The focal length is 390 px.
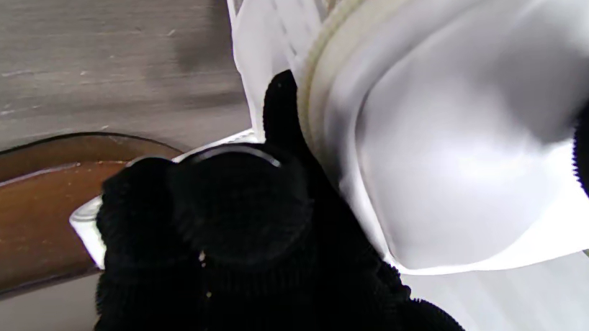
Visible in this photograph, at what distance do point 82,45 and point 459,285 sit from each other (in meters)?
0.497

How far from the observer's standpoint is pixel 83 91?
162 mm

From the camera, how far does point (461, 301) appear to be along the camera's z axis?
48.1 cm

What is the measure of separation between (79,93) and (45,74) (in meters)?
0.015

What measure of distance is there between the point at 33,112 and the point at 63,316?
238mm

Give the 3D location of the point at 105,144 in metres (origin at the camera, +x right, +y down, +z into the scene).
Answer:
(-0.084, -0.009, 0.182)

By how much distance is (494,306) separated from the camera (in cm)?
49.1

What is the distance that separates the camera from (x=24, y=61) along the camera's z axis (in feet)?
0.464

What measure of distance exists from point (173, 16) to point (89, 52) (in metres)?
0.033

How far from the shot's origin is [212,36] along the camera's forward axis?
0.159m

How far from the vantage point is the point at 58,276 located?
0.268 m

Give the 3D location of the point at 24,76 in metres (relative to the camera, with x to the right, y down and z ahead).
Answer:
(-0.096, -0.032, 0.147)

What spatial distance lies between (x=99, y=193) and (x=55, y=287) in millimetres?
121

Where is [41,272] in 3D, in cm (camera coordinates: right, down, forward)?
(-15.4, 6.5, 25.4)

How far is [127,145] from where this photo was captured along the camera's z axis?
0.187m

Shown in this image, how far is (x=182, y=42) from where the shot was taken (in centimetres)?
15.7

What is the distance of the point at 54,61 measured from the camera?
0.477 feet

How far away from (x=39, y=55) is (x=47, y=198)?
0.080 m
